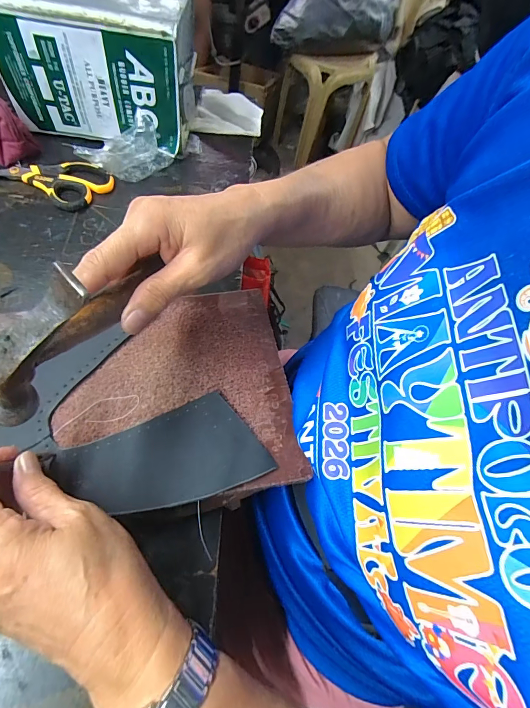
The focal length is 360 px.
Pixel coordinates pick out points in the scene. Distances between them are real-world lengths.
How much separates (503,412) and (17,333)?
220 millimetres

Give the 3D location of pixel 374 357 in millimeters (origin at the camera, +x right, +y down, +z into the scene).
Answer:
(66, 1, 235)

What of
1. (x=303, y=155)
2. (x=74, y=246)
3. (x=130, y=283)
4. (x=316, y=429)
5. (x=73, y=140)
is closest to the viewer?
(x=130, y=283)

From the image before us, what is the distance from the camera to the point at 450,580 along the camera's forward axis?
0.564ft

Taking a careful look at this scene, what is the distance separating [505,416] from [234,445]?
6.79 inches

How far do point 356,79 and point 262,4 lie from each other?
421 mm

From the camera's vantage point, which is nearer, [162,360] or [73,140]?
[162,360]

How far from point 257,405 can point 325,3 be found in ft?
4.875

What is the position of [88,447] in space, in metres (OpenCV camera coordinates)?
(-0.131, 0.067, 0.258)

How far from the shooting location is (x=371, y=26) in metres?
1.191

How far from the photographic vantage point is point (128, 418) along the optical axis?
10.89 inches

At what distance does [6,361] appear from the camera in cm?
15.7

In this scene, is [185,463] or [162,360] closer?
[185,463]

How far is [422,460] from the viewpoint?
0.631 ft

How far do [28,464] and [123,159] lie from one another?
0.360 metres

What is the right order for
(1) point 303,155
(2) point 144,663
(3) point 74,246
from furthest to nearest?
(1) point 303,155
(3) point 74,246
(2) point 144,663

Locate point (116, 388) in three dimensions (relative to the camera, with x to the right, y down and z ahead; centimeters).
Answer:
(-12.3, 2.7, 28.6)

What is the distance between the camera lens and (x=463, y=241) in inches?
8.07

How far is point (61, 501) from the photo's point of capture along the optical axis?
197 mm

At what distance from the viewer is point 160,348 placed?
0.310 m

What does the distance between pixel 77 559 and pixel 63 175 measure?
44.9cm

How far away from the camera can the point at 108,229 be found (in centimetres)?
41.4

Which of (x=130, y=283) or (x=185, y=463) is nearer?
(x=130, y=283)
